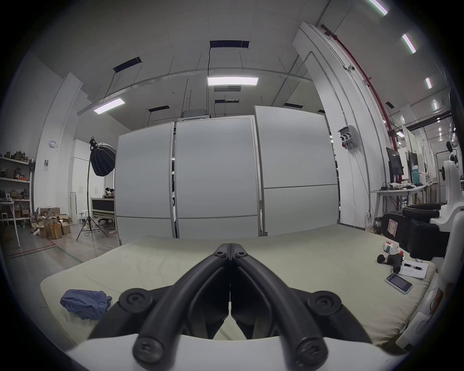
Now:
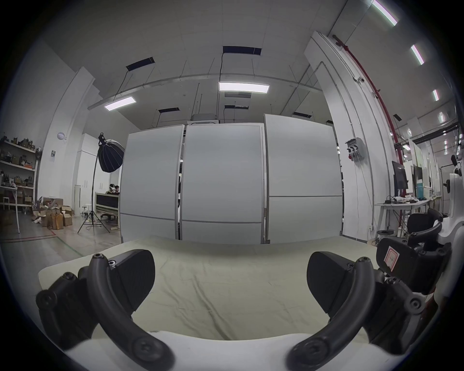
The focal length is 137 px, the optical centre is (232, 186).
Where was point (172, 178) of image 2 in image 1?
[165, 176]
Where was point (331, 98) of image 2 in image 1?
[321, 87]
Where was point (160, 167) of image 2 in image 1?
[153, 166]
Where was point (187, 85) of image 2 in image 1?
[176, 82]
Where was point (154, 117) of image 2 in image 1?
[144, 117]
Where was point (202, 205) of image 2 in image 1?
[197, 202]
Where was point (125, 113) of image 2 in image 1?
[114, 115]
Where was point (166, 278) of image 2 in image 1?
[164, 278]
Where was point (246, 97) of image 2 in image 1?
[235, 90]
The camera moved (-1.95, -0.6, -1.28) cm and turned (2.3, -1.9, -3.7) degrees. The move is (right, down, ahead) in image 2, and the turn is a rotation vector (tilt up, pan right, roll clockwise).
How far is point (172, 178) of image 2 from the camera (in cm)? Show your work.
Match in image 1: (165, 176)
Lens distortion: too large to triangulate
Depth ~ 156.9 cm
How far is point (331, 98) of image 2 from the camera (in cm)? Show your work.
Match in image 1: (321, 87)
Lens distortion: too large to triangulate
Depth ~ 220.2 cm
